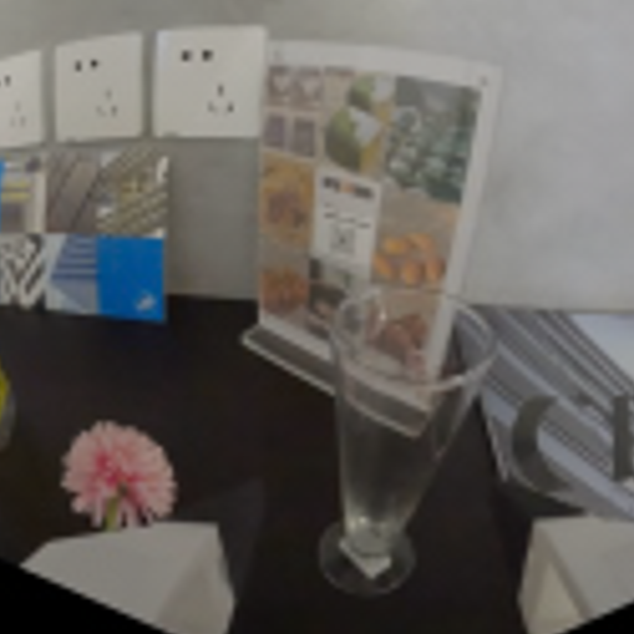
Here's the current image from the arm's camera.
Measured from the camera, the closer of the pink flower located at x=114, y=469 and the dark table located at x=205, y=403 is the pink flower.
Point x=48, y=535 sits 18.5 cm from the camera.
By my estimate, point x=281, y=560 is 19.6 cm from the camera.
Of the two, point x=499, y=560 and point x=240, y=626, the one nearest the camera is point x=240, y=626.
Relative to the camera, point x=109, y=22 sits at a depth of 26.1 cm.
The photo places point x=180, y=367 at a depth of 31.2 cm.
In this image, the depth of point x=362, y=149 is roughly 23.1 cm.
